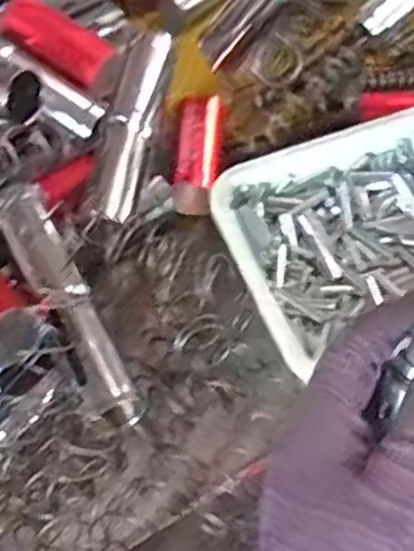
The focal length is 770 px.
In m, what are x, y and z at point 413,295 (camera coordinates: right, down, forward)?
(0.078, 0.008, 0.285)

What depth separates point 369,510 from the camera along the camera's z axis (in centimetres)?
25.9

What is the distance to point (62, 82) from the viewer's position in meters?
0.417

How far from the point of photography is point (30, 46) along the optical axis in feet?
1.383

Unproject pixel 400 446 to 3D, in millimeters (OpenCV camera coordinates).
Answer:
(66, 59, 262)

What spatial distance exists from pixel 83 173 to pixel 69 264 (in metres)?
0.059

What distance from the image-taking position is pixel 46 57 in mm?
423

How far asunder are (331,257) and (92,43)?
0.582 ft

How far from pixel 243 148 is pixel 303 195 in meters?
0.048

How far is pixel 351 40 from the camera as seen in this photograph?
47.3 cm

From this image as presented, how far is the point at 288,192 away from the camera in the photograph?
40.1 centimetres

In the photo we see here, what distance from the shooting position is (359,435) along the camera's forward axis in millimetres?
276

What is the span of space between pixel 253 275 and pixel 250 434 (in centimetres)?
7.2

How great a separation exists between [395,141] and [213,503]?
21.1cm

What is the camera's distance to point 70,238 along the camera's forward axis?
1.201 feet

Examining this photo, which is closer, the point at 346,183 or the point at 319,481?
the point at 319,481

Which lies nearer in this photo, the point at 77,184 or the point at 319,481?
the point at 319,481

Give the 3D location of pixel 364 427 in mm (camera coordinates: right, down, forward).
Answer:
(57, 55, 278)

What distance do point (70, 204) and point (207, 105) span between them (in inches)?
3.90

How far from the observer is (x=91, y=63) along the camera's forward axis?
0.424m
